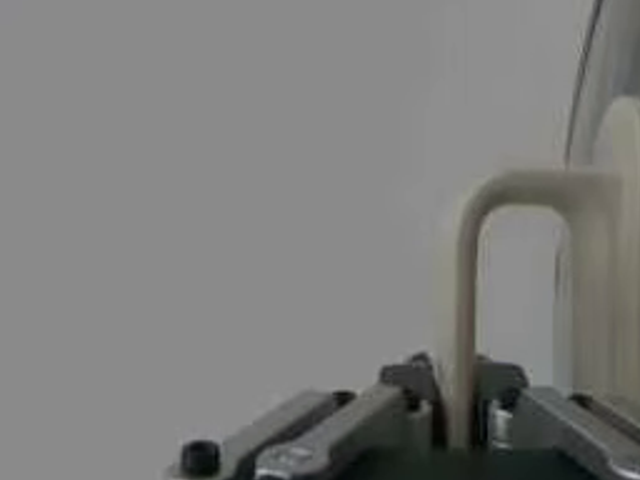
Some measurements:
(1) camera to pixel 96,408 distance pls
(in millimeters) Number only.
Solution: 548
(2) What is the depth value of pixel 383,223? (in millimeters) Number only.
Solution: 520
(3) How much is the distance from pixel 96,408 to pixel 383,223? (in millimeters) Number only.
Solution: 216
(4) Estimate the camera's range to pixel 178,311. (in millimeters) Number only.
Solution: 538
